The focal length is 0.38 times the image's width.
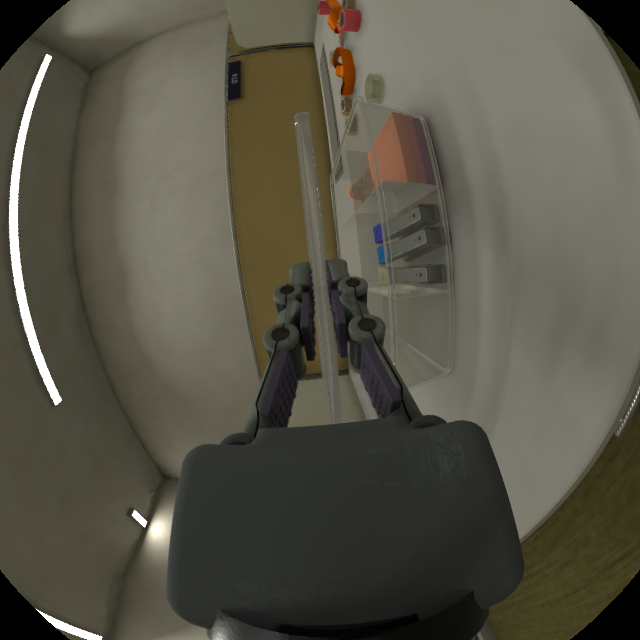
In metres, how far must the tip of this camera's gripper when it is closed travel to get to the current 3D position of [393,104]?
0.23

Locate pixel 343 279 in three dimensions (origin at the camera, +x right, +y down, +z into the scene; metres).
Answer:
(0.012, -0.021, 0.124)

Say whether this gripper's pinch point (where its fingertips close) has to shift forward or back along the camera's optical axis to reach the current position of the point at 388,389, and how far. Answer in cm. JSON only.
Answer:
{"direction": "back", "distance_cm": 6.6}

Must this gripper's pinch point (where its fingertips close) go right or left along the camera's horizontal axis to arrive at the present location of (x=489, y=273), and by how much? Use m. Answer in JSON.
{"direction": "right", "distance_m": 0.106}

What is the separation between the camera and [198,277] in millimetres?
1397

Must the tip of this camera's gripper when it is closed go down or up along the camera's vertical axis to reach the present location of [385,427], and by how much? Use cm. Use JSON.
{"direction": "down", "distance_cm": 4.2}

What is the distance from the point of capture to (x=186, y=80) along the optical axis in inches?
36.78

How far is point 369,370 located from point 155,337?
6.064 ft

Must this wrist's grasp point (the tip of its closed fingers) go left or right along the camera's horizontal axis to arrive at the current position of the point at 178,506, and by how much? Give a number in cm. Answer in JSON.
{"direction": "left", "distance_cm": 3.2}

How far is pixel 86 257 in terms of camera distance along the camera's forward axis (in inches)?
48.81

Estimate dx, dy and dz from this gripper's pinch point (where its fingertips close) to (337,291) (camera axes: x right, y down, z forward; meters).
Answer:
(0.008, 0.003, -0.022)

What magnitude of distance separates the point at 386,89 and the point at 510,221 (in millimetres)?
227

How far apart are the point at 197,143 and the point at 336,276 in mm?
1677

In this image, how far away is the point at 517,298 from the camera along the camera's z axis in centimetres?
10.5

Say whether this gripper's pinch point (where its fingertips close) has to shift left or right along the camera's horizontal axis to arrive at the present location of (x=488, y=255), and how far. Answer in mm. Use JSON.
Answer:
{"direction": "right", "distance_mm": 105}

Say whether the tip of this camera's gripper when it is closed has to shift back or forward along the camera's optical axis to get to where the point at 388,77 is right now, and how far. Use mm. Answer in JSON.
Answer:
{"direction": "forward", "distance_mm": 29}

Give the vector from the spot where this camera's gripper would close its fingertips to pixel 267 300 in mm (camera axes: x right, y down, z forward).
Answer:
(-163, -44, 606)

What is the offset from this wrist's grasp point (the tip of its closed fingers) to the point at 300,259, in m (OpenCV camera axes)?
(-0.059, -0.165, 0.577)

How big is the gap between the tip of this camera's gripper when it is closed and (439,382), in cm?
15.3

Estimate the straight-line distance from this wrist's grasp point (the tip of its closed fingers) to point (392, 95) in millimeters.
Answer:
243
